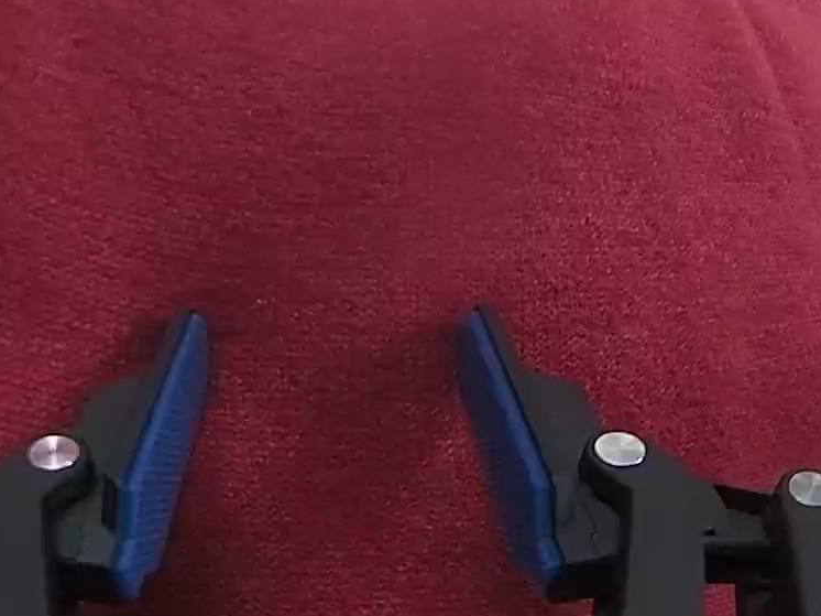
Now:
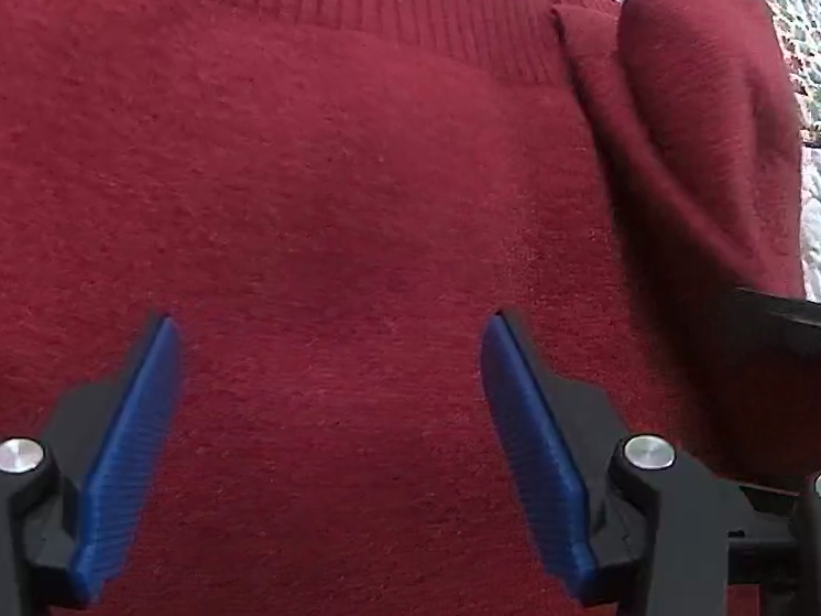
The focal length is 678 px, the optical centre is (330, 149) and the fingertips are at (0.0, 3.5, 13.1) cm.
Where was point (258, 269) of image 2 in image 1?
[379, 169]
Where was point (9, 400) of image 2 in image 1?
[81, 351]
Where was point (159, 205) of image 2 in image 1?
[254, 107]
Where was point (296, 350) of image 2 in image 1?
[433, 263]
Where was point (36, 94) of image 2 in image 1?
out of view
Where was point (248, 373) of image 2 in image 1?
[371, 297]
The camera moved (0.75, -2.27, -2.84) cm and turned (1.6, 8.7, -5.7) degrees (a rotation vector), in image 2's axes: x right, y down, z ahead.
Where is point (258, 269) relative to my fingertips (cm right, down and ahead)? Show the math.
Same point in image 1: (379, 169)
Lens distortion: small
With the camera's turn undone = (379, 169) rotated by (-1.6, -8.7, 5.7) degrees = (273, 188)
Shift in y = 188 - 269 = -81 px
Pixels from centre = 188 - 149 = 39 px
Depth = (focal length × move down - pixels from centre × move ahead) / shift = (678 × (-2.27) - 39 × (-2.84)) / (-81) = (-1539.06 - (-110.76)) / (-81) = -1428.3 / (-81) = 17.6 cm
Right of the camera = (x - centre x) × depth / focal length = (258 - 330) × 17.6 / 678 = -1.9 cm
Down from the camera = (y - centre y) × depth / focal length = (269 - 149) × 17.6 / 678 = 3.1 cm
From the fingertips = (right, down, depth) - fingertips = (-1.9, 3.1, 17.6) - (0.0, 3.5, 13.1) = (-1.9, -0.4, 4.5) cm
Would the fingertips close on that exact spot? no
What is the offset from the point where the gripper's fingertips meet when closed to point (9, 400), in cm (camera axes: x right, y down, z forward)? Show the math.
Same point in image 1: (81, 351)
Lens distortion: too large to triangulate
Depth by eye ≈ 12.8 cm
Right of the camera ≈ -7.0 cm
Down from the camera ≈ 5.4 cm
From the fingertips = (right, down, depth) - fingertips = (-7.0, 5.4, 12.8) - (0.0, 3.5, 13.1) = (-7.0, 1.9, -0.3) cm
Would the fingertips close on that exact spot? no
